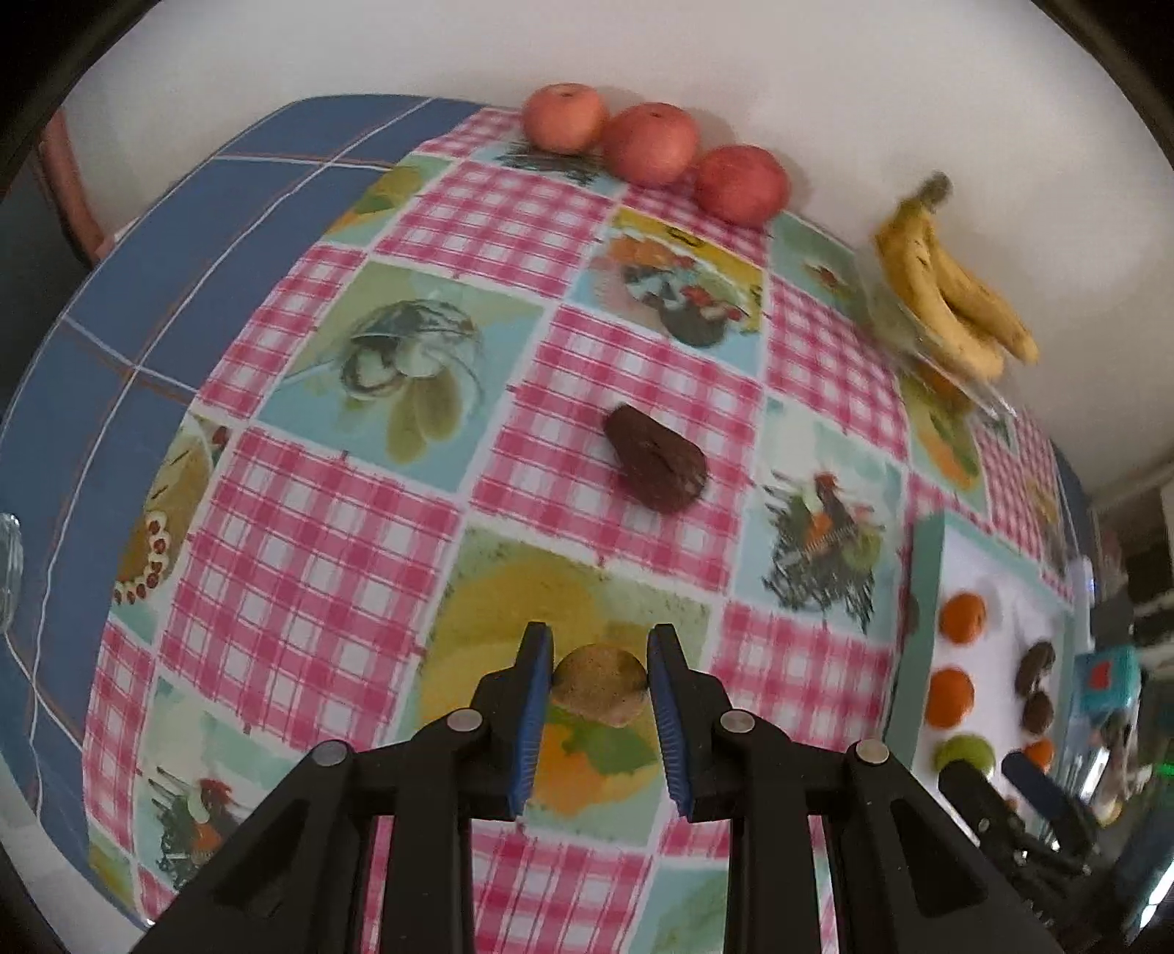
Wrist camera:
If I'm looking into the lens and want the small orange located at x=952, y=690 moved next to the dark wrinkled fruit located at x=666, y=475, do I move it to my left or right? Answer: right
If the items were listed from top to bottom as they appear in the image, would the small orange located at x=952, y=690 come after the dark wrinkled fruit located at x=666, y=475? Answer: yes
Starting from the middle of the photo, should the arm slide right or left to touch the small orange located at x=952, y=690? Answer: right
